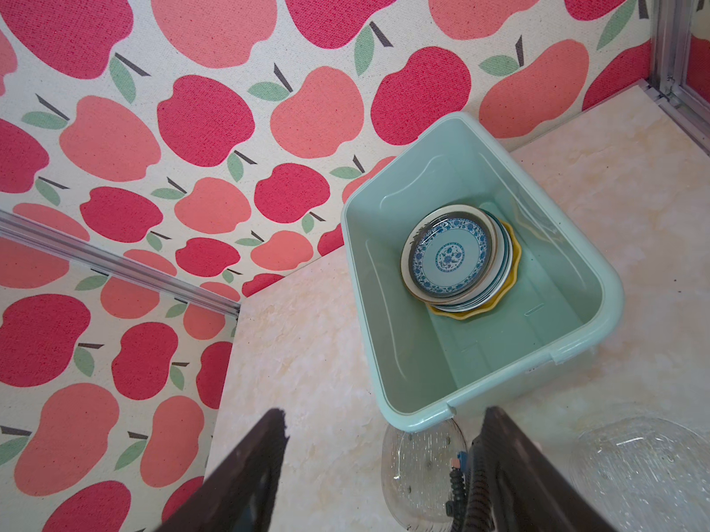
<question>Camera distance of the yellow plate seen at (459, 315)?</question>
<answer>About 0.478 m.</answer>
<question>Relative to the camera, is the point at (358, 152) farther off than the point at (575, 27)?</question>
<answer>Yes.</answer>
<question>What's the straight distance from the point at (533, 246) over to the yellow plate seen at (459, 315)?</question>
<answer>About 0.151 m.</answer>
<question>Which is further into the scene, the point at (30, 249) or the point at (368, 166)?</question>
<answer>The point at (30, 249).</answer>
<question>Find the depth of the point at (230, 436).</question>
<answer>About 0.788 m.</answer>
